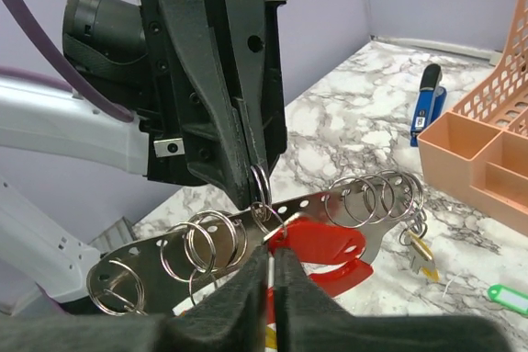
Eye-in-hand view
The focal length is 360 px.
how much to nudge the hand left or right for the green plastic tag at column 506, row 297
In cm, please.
Should be 25.1 centimetres to the right.

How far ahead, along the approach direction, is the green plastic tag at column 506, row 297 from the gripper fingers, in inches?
Around 3.7 inches forward.

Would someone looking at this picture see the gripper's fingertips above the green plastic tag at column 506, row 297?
Yes.

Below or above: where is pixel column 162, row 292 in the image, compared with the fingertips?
In the image, pixel column 162, row 292 is below the fingertips.

